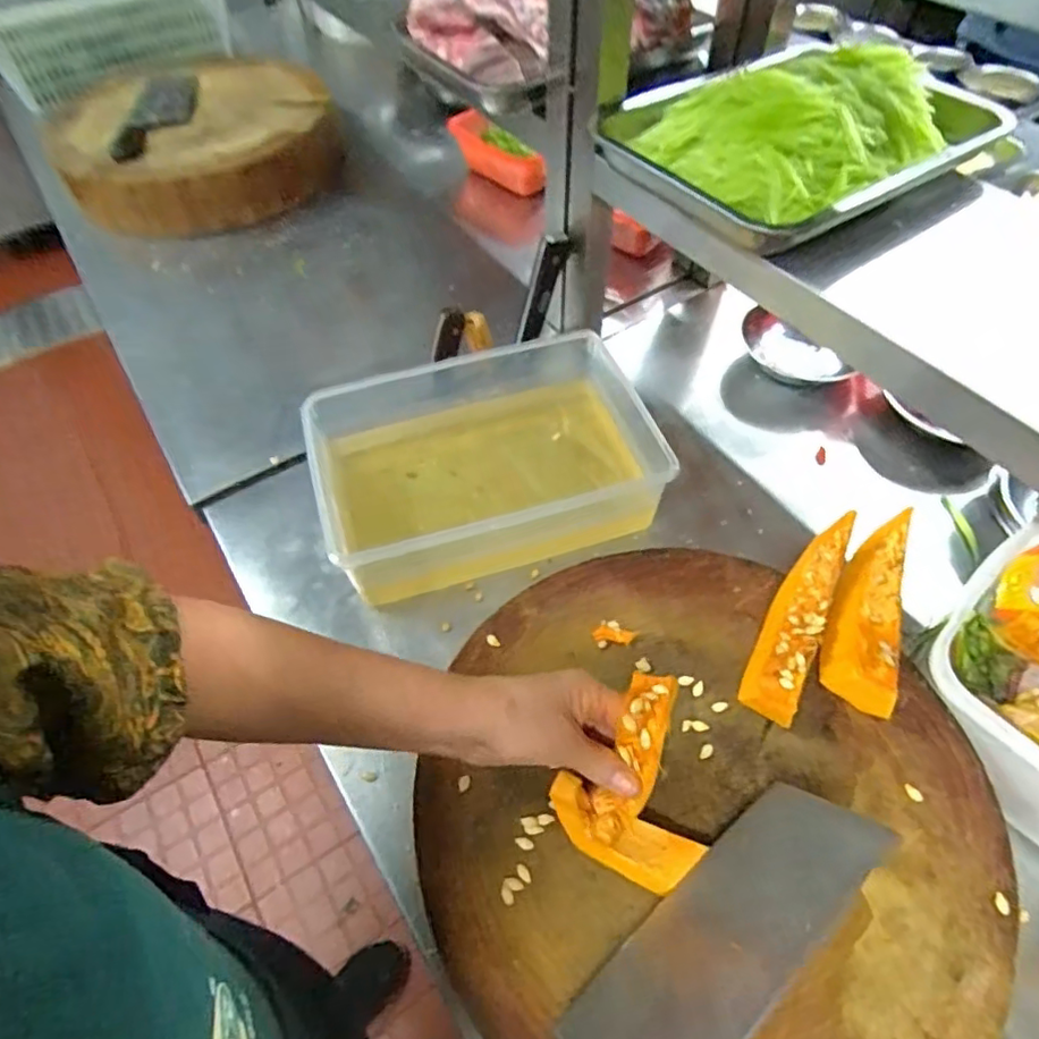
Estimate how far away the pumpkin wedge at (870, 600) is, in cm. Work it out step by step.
Opposite edges: (905, 508), (887, 719)
Physical size ~ 16.7 cm
Size in the image = sqrt((905 - 887)**2 + (719 - 508)**2) = 212 px
Focal length ~ 660 px
Depth = focal length * physical size / size in the image = 660 * 16.7 / 212 = 52.0 cm
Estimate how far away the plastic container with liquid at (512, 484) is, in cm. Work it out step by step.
Opposite edges: (317, 509), (657, 424)
Physical size ~ 37.4 cm
Size in the image = sqrt((657 - 317)**2 + (509 - 424)**2) = 350 px
Depth = focal length * physical size / size in the image = 660 * 37.4 / 350 = 70.5 cm
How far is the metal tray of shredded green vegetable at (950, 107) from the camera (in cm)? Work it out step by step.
Opposite edges: (599, 153), (1015, 120)
Physical size ~ 39.2 cm
Size in the image = sqrt((1015 - 599)**2 + (153 - 120)**2) = 417 px
Depth = focal length * physical size / size in the image = 660 * 39.2 / 417 = 62.0 cm
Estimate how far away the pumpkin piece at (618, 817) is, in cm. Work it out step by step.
Opposite edges: (643, 673), (643, 889)
Physical size ~ 13.7 cm
Size in the image = 889 - 673 = 216 px
Depth = focal length * physical size / size in the image = 660 * 13.7 / 216 = 41.9 cm
